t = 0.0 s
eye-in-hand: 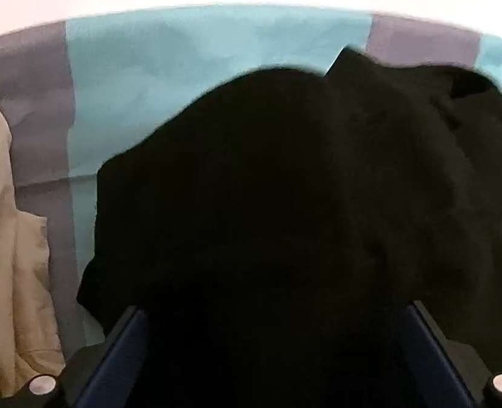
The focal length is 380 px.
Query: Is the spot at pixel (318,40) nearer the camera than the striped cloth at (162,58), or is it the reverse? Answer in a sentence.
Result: The striped cloth at (162,58) is closer.
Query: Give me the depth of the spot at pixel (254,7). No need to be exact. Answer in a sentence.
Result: I'd estimate 26 cm.
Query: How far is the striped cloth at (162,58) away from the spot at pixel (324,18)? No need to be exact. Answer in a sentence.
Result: I'd say 14 cm.
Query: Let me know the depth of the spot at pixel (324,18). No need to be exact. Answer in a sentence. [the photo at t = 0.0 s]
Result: The spot at pixel (324,18) sits about 28 cm away.
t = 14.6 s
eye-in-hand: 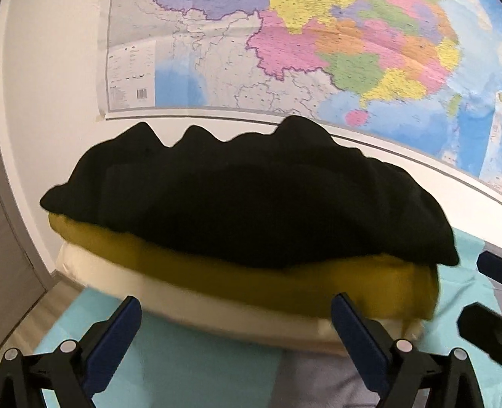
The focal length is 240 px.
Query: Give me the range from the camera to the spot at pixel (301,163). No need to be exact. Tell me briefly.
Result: Approximately 19 cm.
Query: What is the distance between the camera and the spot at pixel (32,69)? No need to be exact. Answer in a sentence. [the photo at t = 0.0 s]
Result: I'd estimate 22 cm.
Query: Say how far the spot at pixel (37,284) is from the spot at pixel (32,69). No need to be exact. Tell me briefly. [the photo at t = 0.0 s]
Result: roughly 16 cm
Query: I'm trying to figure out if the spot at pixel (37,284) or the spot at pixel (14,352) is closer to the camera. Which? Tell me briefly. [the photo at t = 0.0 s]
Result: Should be the spot at pixel (14,352).
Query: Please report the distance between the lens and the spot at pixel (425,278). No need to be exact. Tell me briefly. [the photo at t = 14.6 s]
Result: Approximately 15 cm.
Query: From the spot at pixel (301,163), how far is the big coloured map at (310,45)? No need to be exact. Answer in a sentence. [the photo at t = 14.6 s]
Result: I get 22 cm.
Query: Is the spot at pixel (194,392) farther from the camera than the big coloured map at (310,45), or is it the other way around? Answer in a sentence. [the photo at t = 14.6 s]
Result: The big coloured map at (310,45) is farther.
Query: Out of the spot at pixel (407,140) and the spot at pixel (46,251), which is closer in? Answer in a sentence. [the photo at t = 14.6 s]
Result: The spot at pixel (407,140) is closer.
